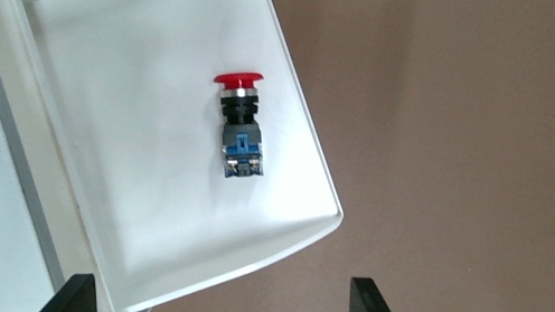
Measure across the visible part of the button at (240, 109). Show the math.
Real span: about 7.8 cm
Opposite edges: (238, 73), (244, 176)
Span in the image = sqrt((244 - 238)^2 + (176 - 73)^2) = 103 px
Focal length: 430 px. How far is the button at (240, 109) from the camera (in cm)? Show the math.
Distance from the camera = focal length * real span / span in the image = 430 * 7.8 / 103 = 32.6 cm
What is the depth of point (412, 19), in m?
0.505
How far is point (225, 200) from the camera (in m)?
0.353
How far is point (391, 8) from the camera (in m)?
0.506
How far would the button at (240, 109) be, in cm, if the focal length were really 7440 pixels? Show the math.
Distance from the camera = focal length * real span / span in the image = 7440 * 7.8 / 103 = 563.4 cm
